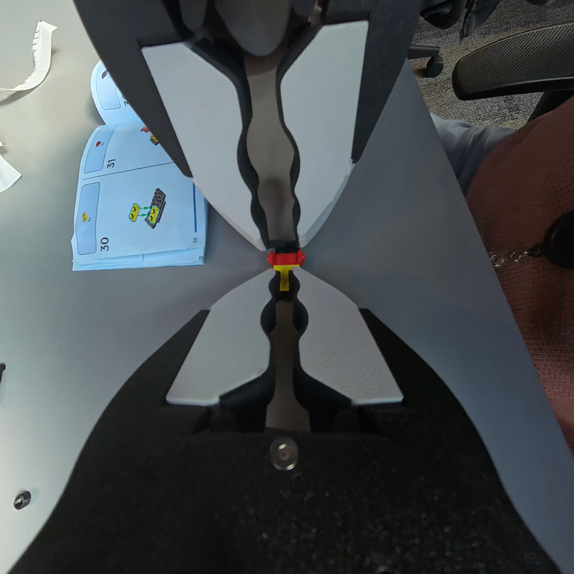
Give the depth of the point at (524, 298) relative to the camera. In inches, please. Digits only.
6
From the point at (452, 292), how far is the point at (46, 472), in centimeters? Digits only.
26
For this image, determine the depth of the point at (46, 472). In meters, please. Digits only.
0.14
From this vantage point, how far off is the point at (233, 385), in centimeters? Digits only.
7
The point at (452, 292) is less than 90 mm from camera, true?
No
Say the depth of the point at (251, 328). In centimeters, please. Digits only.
9
